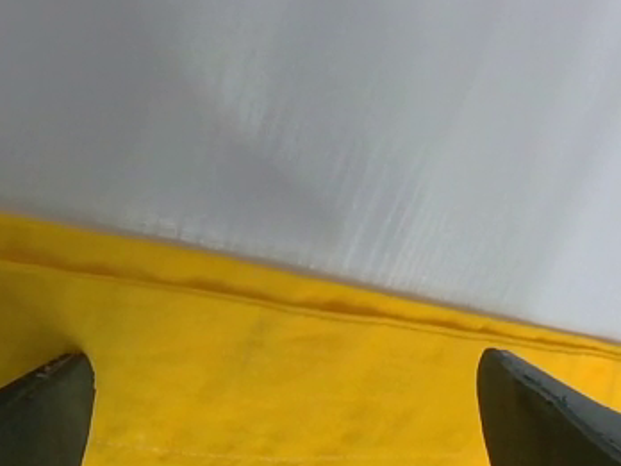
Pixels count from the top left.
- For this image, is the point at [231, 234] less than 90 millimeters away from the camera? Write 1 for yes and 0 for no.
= 0
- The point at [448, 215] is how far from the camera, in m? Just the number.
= 0.176
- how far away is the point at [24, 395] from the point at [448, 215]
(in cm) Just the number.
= 10.8
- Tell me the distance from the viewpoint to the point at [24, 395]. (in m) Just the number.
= 0.111
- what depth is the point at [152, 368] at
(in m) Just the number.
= 0.150
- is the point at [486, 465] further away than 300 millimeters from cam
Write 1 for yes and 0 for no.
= 0
